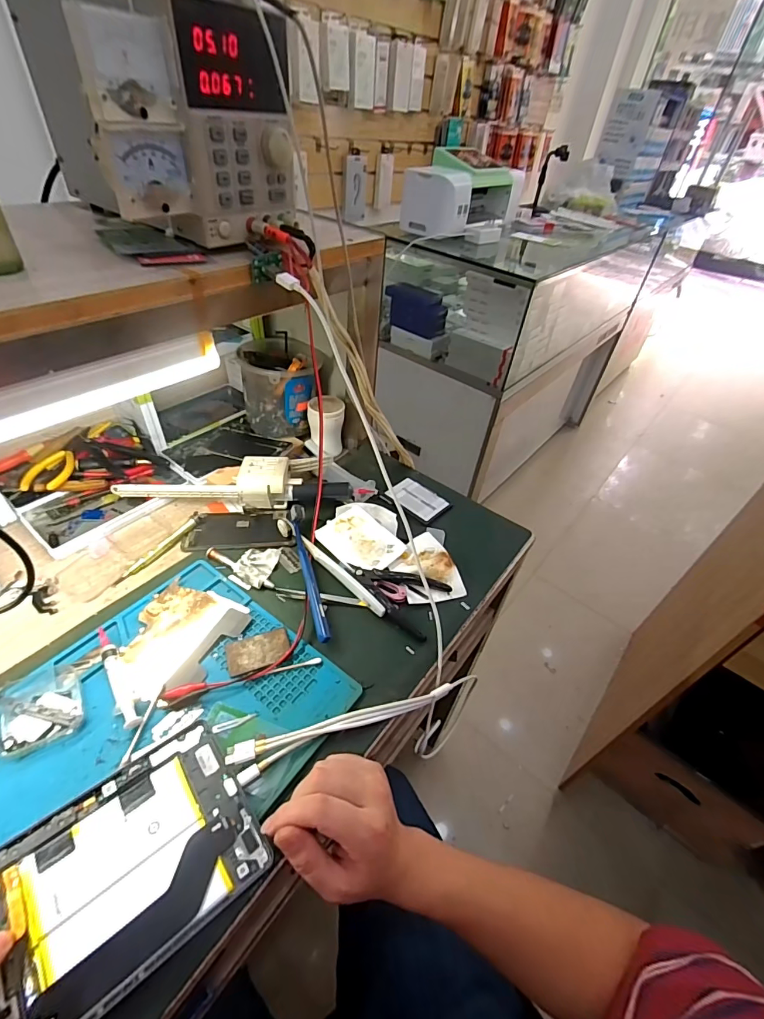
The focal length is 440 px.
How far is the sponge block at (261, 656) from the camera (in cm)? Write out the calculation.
Edge pixels: (225, 661), (290, 643)
Real span parallel to the image plane ~ 6.8 cm
Span in the image = sqrt((290 - 225)**2 + (661 - 643)**2) = 67 px
Depth = focal length * real span / span in the image = 440 * 6.8 / 67 = 44.7 cm
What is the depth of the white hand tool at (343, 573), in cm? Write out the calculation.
Edge pixels: (303, 540), (385, 614)
Real span parallel to the image plane ~ 12.9 cm
Span in the image = sqrt((385 - 303)**2 + (614 - 540)**2) = 110 px
Depth = focal length * real span / span in the image = 440 * 12.9 / 110 = 51.6 cm
